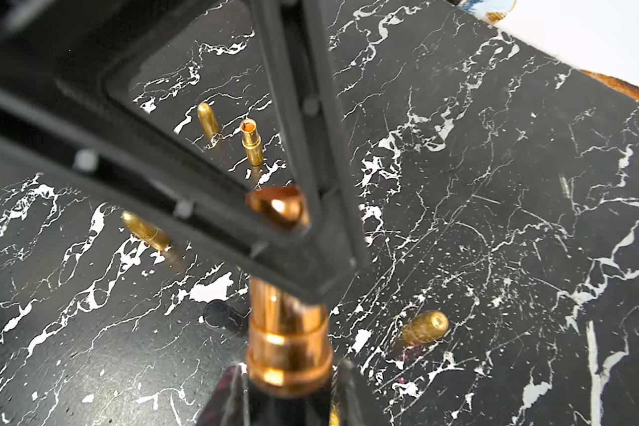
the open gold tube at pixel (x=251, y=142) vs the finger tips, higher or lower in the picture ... higher
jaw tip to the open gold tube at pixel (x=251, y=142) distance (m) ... 0.272
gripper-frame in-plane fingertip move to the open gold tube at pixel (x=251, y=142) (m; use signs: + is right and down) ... (-0.044, 0.026)
